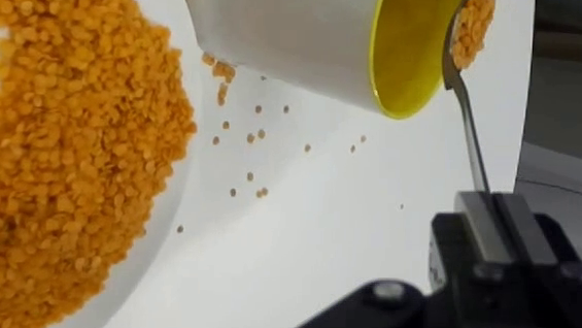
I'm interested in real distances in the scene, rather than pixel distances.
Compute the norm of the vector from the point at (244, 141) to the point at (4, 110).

0.142 m

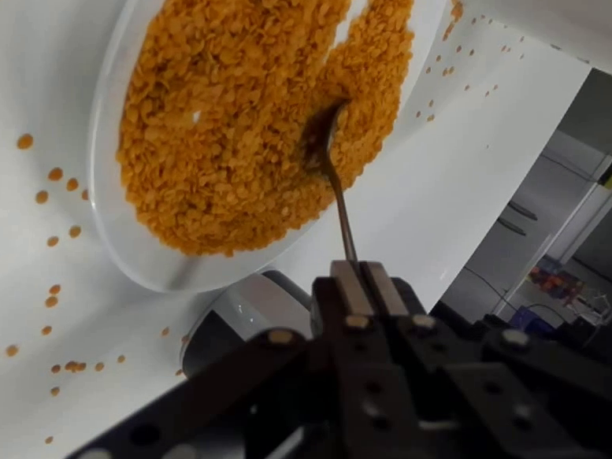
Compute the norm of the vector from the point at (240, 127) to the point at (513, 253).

2.528 m

